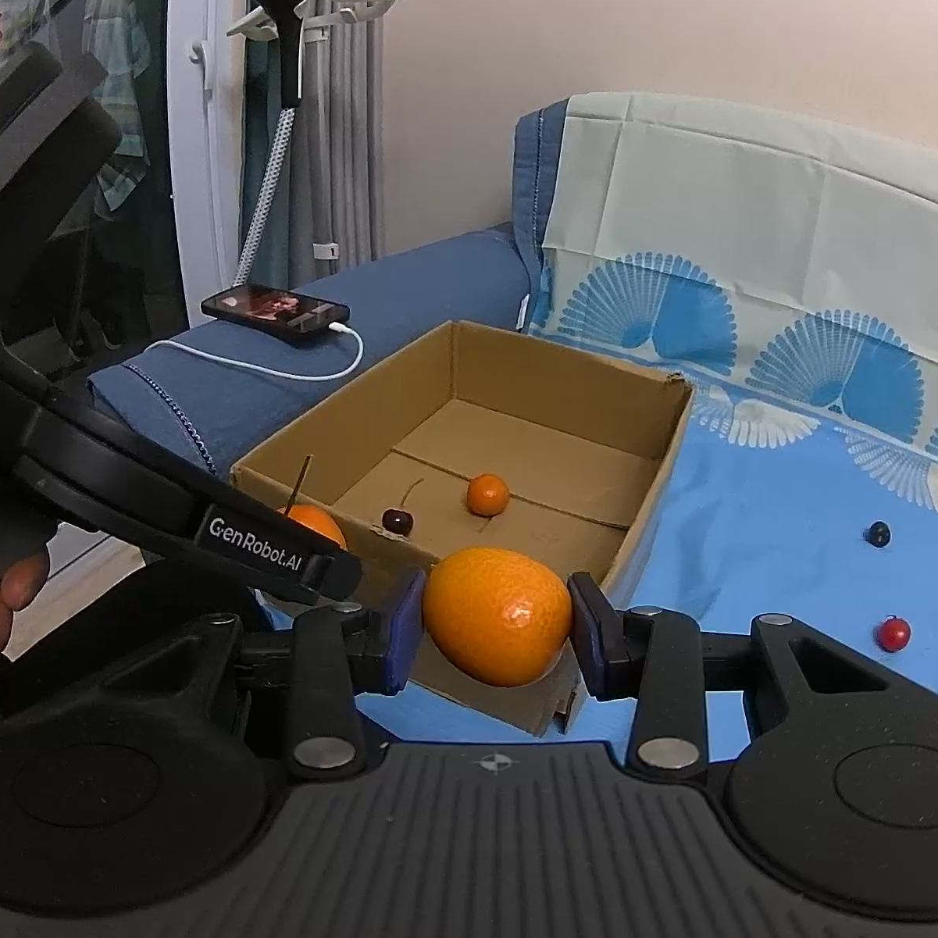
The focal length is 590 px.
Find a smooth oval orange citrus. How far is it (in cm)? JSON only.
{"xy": [496, 611], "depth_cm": 11.7}
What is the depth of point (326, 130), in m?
0.88
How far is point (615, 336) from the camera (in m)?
0.85
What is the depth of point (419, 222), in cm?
119.0
